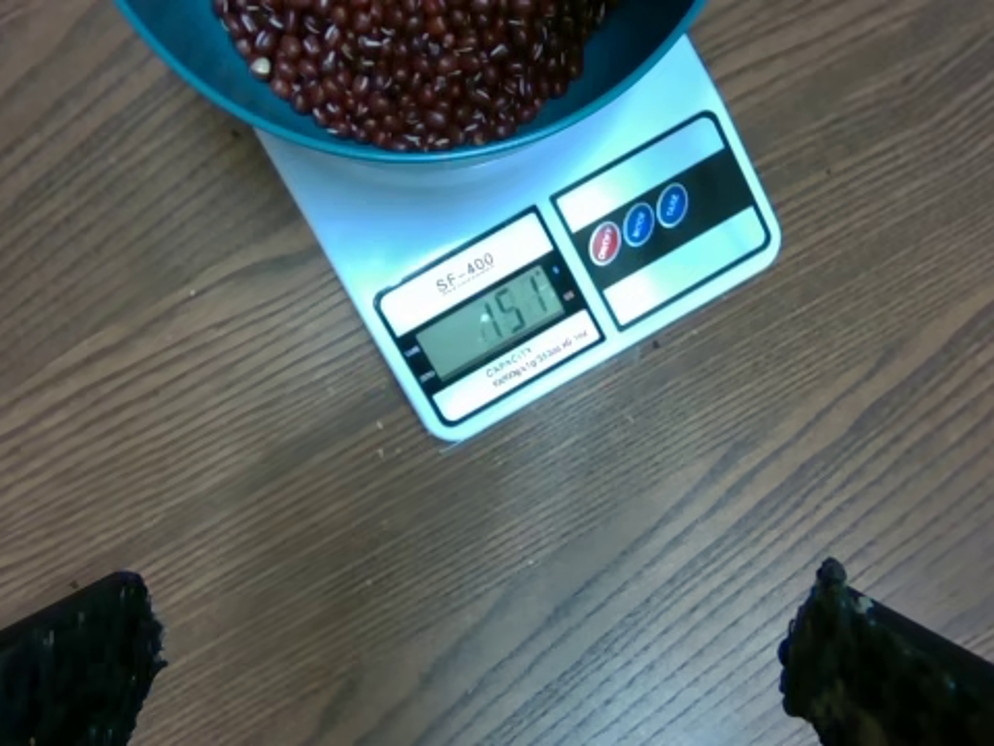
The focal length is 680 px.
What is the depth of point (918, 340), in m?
0.269
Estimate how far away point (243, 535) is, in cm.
25.8
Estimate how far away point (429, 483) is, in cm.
26.1
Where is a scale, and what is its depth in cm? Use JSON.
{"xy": [537, 272], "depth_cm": 24.3}
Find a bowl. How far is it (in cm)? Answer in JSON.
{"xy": [425, 73], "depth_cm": 20.4}
